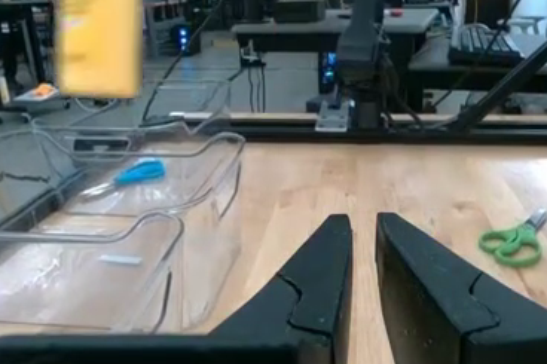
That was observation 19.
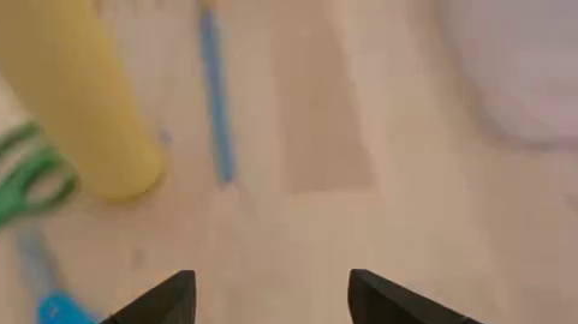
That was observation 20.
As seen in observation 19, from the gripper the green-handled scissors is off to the right.
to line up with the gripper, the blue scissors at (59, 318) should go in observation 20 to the right.
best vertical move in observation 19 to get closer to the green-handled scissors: down
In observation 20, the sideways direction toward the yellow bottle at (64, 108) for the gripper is left.
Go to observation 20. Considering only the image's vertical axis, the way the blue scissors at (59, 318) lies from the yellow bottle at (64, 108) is down.
